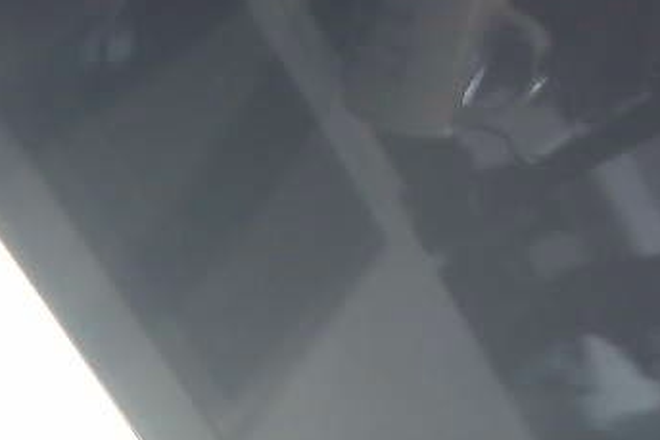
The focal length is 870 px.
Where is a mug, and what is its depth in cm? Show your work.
Pixel: (446, 54)
Endpoints: (354, 25), (542, 72)
Span in the image = √((542 - 354)² + (72 - 25)²) = 194 px
True span ≈ 6.1 cm
Distance from the camera = focal length × true span / span in the image = 870 × 6.1 / 194 = 27.4 cm
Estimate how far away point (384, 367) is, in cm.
34.1
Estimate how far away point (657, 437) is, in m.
0.32
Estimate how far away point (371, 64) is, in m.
0.29
